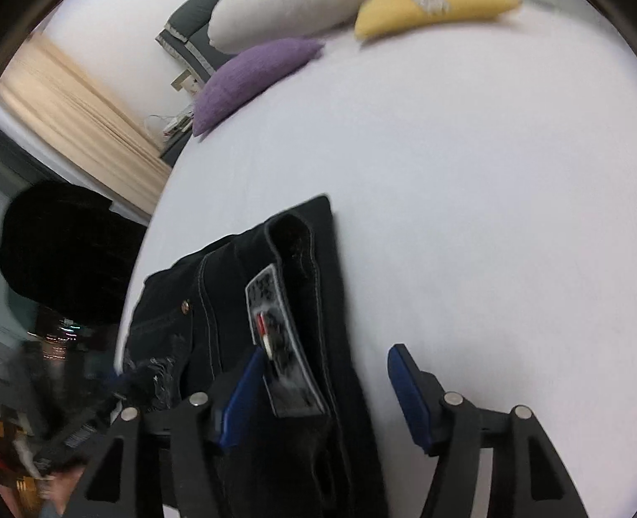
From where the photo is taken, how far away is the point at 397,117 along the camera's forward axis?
25.8 cm

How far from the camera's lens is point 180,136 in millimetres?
1426

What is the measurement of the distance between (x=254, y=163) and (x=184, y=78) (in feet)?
5.751

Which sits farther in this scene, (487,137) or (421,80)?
(421,80)

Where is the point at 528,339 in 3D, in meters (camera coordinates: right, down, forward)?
(0.117, 0.042, 0.103)

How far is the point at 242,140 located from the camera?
46.9 cm

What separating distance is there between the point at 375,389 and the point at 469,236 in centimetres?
11.7

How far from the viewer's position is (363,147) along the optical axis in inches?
10.10

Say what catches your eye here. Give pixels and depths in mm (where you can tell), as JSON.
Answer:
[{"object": "wide white bed", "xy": [470, 201], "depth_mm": 164}, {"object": "beige curtain", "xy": [73, 117]}, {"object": "purple cushion", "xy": [257, 79], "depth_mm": 603}, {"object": "yellow cushion", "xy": [429, 8]}, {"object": "long white pillow", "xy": [281, 17]}]

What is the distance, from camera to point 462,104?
218 mm

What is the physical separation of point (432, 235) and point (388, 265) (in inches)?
1.52

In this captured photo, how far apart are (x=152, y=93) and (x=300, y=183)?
2019mm

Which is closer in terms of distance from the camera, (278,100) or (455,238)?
(455,238)

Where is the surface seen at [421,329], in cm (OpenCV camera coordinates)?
(6.2, 4.1, 14.1)

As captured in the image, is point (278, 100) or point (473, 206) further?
point (278, 100)

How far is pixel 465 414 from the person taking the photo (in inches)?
2.37

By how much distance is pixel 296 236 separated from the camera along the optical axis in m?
0.183

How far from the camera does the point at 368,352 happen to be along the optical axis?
15.1 centimetres
